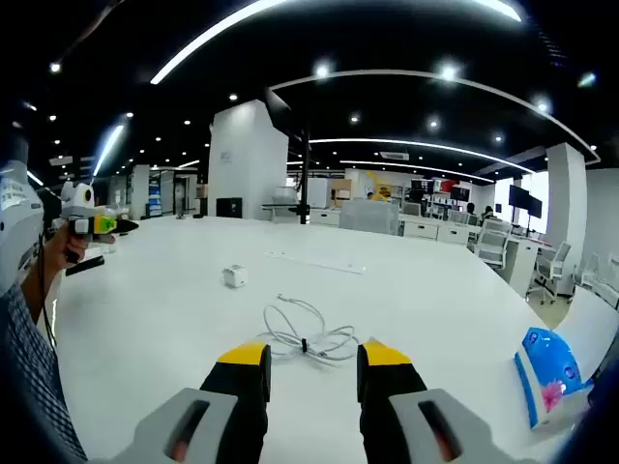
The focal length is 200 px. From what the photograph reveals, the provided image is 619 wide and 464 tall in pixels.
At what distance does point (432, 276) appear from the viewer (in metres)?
0.460

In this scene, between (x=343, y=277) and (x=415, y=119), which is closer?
(x=343, y=277)

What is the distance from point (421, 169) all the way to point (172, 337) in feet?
20.671

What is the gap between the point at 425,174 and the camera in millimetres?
5090

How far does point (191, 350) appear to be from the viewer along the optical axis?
188mm

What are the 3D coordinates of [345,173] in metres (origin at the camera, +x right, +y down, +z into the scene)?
(0.902, -1.968, 5.437)

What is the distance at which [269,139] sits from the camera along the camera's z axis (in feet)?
9.795

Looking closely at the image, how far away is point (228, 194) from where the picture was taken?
303.3cm

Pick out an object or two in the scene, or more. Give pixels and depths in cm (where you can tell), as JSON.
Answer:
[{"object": "Type-C cable", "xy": [308, 338]}, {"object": "charger adapter", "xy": [234, 276], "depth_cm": 35.7}, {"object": "blue tissue pack", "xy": [547, 372]}]

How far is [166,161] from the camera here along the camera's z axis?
500.3 cm

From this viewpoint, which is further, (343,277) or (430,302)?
(343,277)

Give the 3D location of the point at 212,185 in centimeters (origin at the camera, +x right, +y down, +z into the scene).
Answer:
(-176.6, -102.5, 315.2)

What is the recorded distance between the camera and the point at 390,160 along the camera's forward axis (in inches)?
203.50

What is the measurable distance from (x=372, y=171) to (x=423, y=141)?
1674mm

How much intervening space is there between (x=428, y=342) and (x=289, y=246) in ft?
1.813

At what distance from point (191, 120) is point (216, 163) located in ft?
5.186

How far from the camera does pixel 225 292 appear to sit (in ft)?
1.127

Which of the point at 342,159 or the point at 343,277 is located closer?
the point at 343,277
